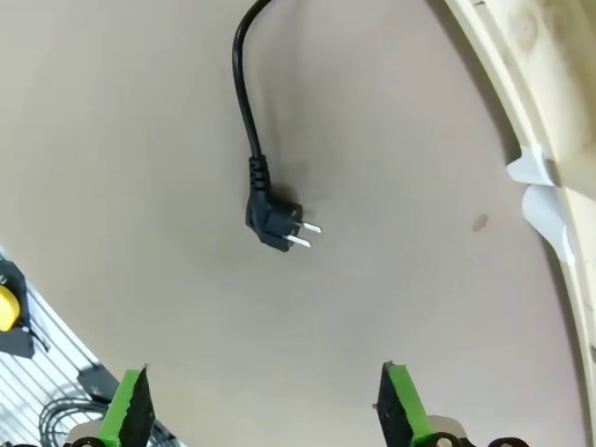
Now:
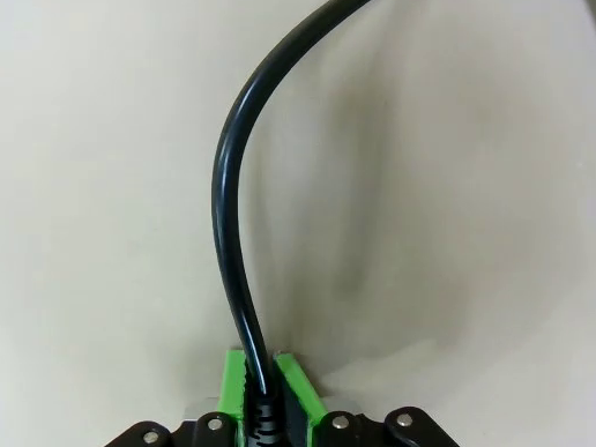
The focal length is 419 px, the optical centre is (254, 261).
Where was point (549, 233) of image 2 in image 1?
[402, 62]
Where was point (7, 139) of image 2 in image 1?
[122, 70]
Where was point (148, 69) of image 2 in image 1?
[204, 24]
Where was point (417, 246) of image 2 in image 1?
[341, 78]
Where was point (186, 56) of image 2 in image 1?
[222, 16]
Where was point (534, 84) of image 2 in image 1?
[376, 0]
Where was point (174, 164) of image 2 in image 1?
[223, 64]
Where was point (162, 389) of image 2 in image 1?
[228, 192]
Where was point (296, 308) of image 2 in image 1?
[293, 120]
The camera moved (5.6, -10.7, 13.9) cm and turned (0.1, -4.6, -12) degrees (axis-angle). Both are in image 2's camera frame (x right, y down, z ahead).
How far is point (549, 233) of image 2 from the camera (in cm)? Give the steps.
In image 1: (402, 62)
Lens distortion: too large to triangulate
Depth: about 11.6 cm
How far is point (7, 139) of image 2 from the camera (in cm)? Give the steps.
In image 1: (122, 70)
Lens distortion: too large to triangulate
Depth: about 14.4 cm
